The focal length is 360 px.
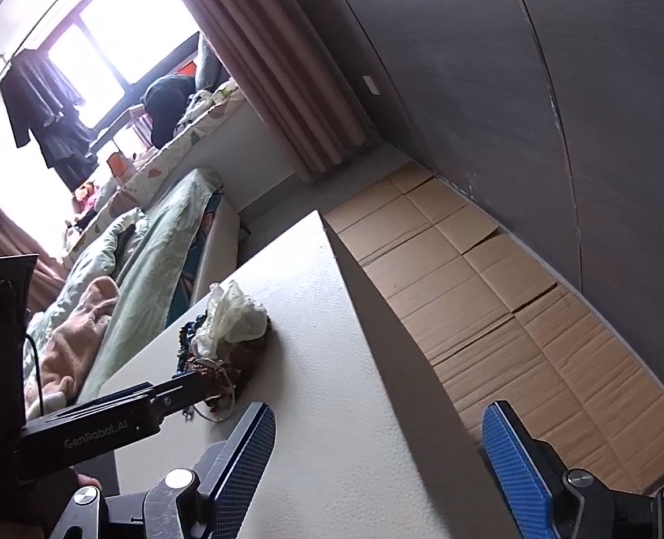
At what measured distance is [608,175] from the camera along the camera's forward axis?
345mm

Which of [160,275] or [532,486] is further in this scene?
[160,275]

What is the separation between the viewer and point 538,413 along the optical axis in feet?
1.59

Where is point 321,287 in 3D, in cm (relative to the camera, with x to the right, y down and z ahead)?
(-0.9, 1.4, 28.1)

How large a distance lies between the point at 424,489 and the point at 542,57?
48.6 cm

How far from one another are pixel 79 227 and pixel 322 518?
2.63 meters

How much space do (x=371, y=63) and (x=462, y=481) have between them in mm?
1235

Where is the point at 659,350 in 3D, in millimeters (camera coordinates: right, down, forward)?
(501, 106, 361)

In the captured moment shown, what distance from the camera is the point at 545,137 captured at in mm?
448

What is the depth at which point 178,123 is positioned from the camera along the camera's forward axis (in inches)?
69.13

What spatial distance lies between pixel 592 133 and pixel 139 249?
1.15m

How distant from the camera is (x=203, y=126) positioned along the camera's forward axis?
161.6 cm

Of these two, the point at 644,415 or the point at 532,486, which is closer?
the point at 532,486

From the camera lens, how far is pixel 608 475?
0.34m

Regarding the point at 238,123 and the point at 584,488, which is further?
the point at 238,123

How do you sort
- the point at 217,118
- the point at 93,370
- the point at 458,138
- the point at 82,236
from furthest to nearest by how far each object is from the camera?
the point at 82,236 > the point at 217,118 > the point at 458,138 > the point at 93,370

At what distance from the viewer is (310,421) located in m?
0.19

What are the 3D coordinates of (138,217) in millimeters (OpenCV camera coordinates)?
(-765, -225, 1243)

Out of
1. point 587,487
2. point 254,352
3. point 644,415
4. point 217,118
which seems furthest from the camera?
point 217,118

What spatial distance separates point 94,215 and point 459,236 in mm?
2363

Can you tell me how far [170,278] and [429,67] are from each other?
32.24 inches

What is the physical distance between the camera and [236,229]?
1617 mm

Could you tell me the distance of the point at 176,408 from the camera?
0.590 ft
